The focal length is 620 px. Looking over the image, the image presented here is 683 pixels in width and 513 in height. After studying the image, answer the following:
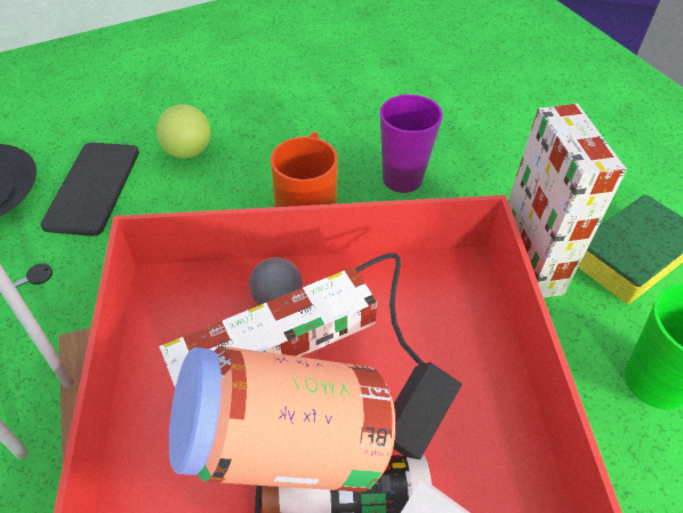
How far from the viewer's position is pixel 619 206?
2.448 feet

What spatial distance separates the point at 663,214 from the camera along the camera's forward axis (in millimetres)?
690

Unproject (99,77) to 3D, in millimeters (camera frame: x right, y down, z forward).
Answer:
(-359, -266, 902)

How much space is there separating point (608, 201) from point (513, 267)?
0.352ft

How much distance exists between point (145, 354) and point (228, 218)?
0.158 meters

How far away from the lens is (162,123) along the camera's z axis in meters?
0.744

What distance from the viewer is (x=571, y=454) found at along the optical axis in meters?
0.510

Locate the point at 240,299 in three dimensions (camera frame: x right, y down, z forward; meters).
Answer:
(-0.106, 0.045, 0.643)

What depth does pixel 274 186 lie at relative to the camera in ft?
2.247

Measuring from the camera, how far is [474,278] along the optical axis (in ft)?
2.195

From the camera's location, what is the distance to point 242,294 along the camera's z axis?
648 mm

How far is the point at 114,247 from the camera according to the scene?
59.8cm

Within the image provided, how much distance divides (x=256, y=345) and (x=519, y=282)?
0.261 meters

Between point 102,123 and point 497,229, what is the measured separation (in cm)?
54.0
